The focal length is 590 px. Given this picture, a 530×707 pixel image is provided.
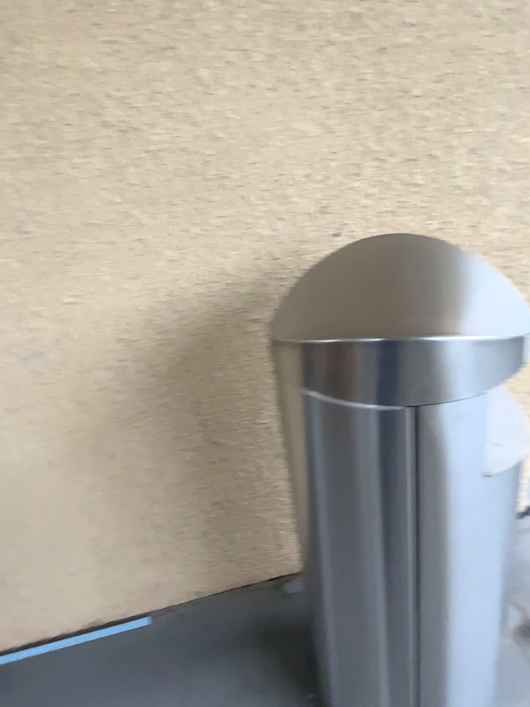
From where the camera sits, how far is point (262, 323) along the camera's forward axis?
4.38 ft

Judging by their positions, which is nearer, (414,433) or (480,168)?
(414,433)

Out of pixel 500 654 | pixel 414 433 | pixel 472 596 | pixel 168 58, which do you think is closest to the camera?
pixel 414 433

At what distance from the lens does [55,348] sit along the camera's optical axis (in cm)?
126

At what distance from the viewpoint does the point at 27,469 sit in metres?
1.39

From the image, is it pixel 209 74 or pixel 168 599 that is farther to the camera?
pixel 168 599

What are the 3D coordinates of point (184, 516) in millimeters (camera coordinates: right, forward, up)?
(-209, 1552, -452)

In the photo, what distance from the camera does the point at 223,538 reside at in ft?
5.30

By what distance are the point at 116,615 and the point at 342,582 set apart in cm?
96

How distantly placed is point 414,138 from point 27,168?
0.76 metres

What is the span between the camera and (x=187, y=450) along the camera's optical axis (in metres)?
1.46

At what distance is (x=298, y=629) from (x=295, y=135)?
1236 mm

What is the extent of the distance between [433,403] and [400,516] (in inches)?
7.9

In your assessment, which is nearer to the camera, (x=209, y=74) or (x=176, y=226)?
(x=209, y=74)

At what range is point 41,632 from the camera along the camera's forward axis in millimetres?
1632

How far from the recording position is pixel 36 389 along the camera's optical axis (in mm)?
1300

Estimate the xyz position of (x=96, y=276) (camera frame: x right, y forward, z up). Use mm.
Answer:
(-345, 1210, 144)

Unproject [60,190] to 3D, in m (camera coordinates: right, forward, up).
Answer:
(-0.39, 1.12, 0.30)

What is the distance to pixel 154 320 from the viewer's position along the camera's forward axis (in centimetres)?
128

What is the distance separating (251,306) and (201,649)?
3.02ft

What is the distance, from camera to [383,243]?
39.7 inches

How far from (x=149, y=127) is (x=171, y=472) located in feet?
2.70

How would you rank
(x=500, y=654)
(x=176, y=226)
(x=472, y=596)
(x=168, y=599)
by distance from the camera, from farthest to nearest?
(x=168, y=599)
(x=500, y=654)
(x=176, y=226)
(x=472, y=596)
